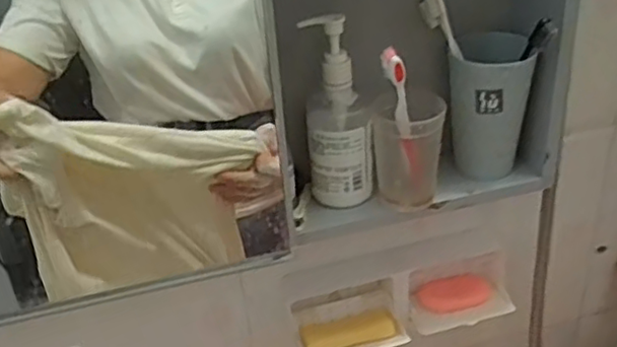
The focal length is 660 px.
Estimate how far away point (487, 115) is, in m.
0.609
